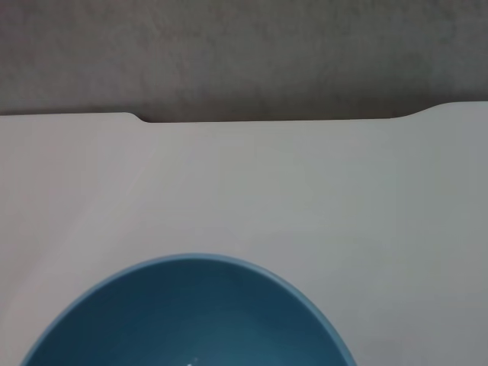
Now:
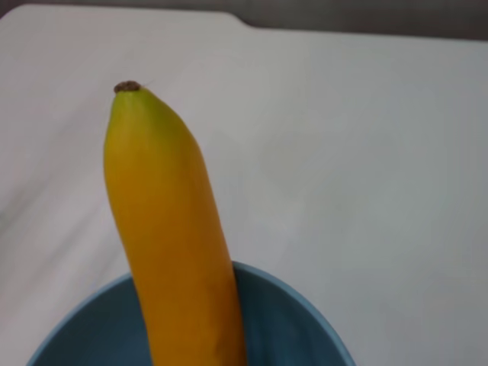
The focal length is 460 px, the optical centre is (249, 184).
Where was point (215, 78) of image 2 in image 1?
[111, 165]
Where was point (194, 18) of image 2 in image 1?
[101, 120]
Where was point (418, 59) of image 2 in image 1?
[261, 138]
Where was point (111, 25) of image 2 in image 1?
[33, 131]
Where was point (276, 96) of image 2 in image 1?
[157, 174]
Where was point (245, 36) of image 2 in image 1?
[138, 130]
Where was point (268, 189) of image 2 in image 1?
[141, 245]
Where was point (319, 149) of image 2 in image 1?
[184, 210]
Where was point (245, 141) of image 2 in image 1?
[128, 210]
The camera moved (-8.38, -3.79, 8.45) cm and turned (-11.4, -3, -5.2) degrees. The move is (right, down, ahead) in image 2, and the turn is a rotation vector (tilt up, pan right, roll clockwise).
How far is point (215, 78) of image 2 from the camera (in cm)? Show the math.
Match in image 1: (111, 165)
Lens distortion: small
Without the rotation = (111, 165) rotated by (11.4, 3, 5.2) degrees = (140, 61)
Parallax in x = 140 - 215 = -75 px
Pixels from centre = 140 - 249 = -109 px
Depth = (focal length * move right - pixels from centre * move ahead) / parallax = (460 * (-8.38) - (-109) * 8.45) / (-75) = (-3854.8 - (-921.05)) / (-75) = -2933.75 / (-75) = 39.1 cm
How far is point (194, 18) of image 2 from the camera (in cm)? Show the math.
Match in image 1: (101, 120)
Lens distortion: small
Without the rotation = (101, 120) rotated by (11.4, 3, 5.2) degrees = (131, 12)
Parallax in x = 131 - 194 = -63 px
Pixels from centre = 131 - 249 = -118 px
Depth = (focal length * move right - pixels from centre * move ahead) / parallax = (460 * (-8.38) - (-118) * 8.45) / (-63) = (-3854.8 - (-997.1)) / (-63) = -2857.7 / (-63) = 45.4 cm
